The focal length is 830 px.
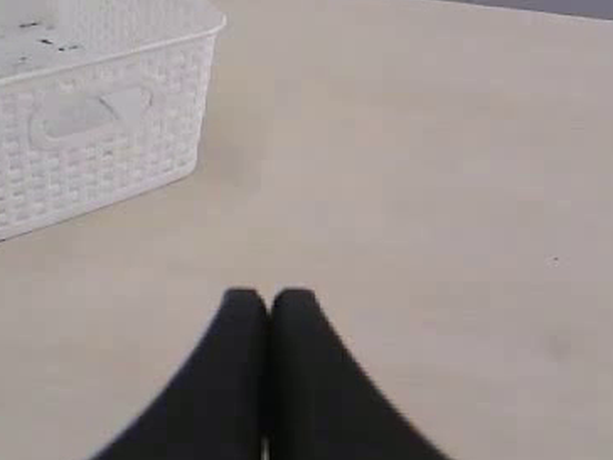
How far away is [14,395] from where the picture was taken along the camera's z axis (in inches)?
12.75

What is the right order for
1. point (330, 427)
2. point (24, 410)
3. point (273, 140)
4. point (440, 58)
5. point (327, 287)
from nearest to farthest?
point (330, 427)
point (24, 410)
point (327, 287)
point (273, 140)
point (440, 58)

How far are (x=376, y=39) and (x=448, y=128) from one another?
0.391 feet

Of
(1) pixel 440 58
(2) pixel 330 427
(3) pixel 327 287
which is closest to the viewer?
(2) pixel 330 427

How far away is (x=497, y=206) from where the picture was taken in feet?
1.505

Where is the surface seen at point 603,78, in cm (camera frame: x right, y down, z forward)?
(20.5, -10.6, 58.7)

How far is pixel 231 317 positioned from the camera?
0.110 metres

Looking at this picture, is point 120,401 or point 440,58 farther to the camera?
point 440,58

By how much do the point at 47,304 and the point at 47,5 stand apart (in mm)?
264

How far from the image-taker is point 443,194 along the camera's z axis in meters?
0.461

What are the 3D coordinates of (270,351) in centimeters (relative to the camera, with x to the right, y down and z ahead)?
(-0.4, 1.5, 10.3)

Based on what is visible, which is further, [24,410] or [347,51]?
[347,51]

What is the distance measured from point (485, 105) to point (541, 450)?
26.0 centimetres

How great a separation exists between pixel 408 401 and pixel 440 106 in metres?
0.240

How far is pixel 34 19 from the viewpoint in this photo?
54.1 cm

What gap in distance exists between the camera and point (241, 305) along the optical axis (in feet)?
0.377

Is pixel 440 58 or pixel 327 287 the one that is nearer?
pixel 327 287

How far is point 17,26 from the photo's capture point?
0.536 metres

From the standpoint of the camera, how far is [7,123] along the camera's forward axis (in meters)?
0.342

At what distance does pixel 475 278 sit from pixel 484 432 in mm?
89

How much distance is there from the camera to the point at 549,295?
40.9 centimetres

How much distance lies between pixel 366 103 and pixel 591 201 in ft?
0.471

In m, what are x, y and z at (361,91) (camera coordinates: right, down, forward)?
(0.036, -0.089, 0.535)
